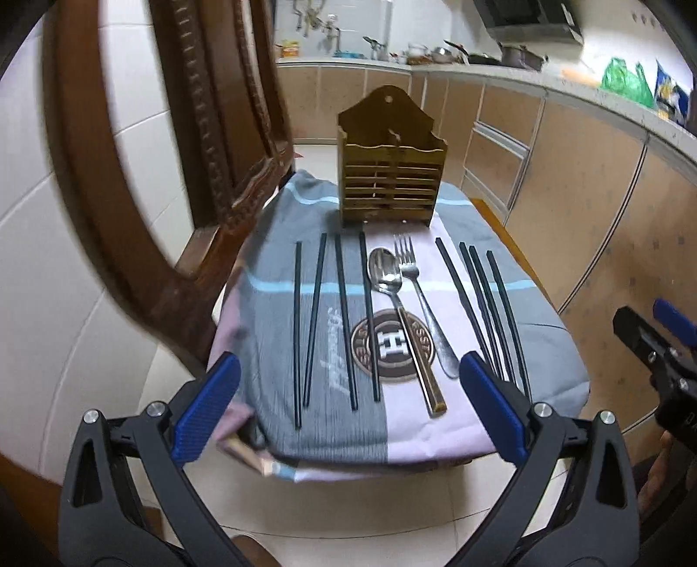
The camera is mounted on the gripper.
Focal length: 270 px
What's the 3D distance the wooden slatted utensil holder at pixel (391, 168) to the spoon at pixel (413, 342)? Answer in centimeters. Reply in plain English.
Measured in 3D, the distance from the wooden slatted utensil holder at pixel (391, 168) to the spoon at pixel (413, 342) is 22.2cm.

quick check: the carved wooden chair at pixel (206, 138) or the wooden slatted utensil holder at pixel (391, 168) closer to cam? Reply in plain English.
In this photo, of the carved wooden chair at pixel (206, 138) and the wooden slatted utensil holder at pixel (391, 168), the one closer to the camera is the carved wooden chair.

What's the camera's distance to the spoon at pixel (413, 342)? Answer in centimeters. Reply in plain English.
Relative to the camera, the spoon at pixel (413, 342) sits at a depth of 23.9cm.

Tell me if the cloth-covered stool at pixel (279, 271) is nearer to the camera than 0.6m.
Yes.

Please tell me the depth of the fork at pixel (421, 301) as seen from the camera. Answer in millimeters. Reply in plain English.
Seen from the camera, the fork at pixel (421, 301) lies at a depth of 284mm.

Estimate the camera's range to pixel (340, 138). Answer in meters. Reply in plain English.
In camera coordinates, pixel (340, 138) has a depth of 0.313m.

